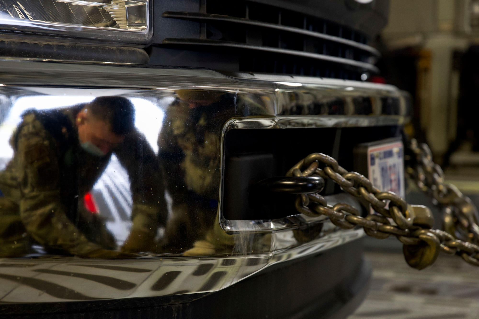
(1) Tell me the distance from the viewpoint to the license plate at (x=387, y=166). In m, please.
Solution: 1.79 meters
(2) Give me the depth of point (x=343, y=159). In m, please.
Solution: 1.64 meters
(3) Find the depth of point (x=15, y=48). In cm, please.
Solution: 121 centimeters
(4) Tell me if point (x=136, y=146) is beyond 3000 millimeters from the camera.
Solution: nope
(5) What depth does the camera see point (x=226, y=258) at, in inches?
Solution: 51 inches
